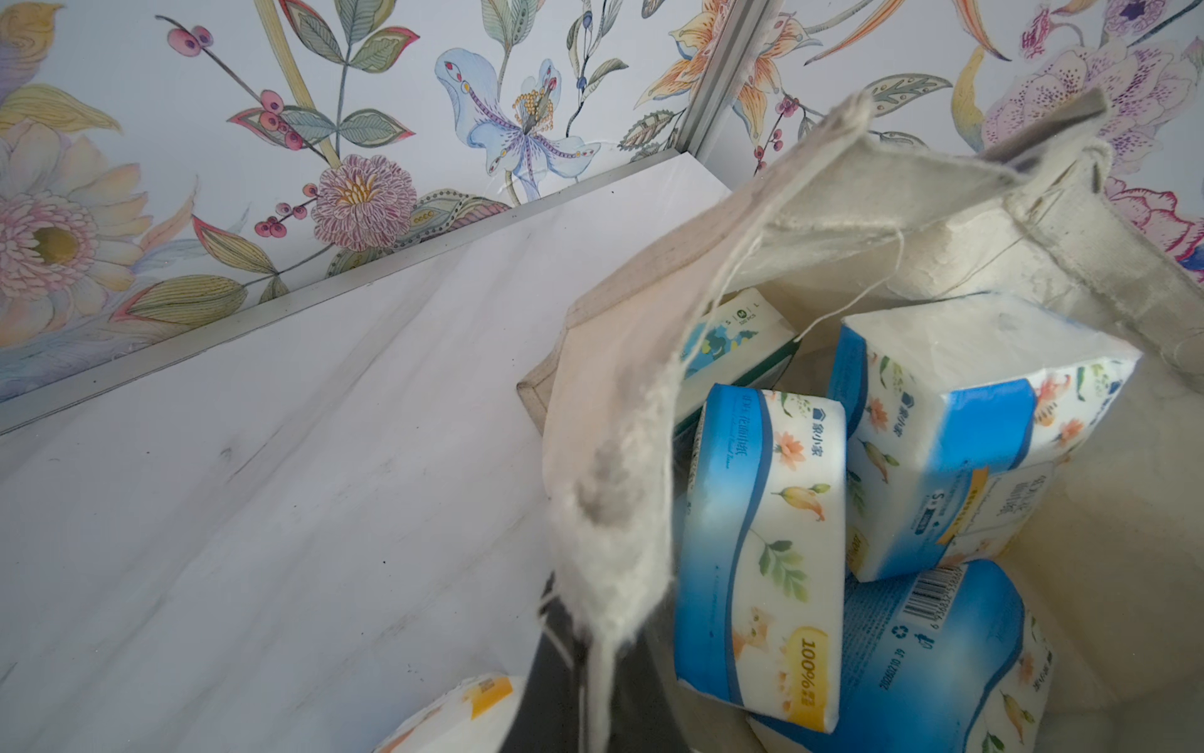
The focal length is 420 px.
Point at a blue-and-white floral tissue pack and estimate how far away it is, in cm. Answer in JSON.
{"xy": [976, 385], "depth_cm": 17.1}
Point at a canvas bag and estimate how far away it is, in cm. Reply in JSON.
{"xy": [1005, 221], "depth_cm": 17.4}
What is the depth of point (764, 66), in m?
0.535
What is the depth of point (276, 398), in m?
0.296
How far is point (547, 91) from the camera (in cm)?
41.9
